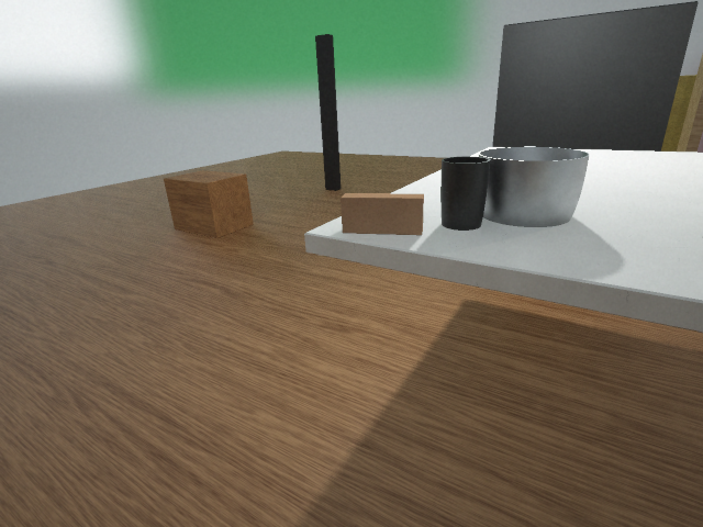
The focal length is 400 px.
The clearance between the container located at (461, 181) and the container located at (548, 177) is 0.2 inches.
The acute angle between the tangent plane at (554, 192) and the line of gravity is 4 deg.
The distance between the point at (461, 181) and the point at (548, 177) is 4.1 inches.
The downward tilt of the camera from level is 23 deg.
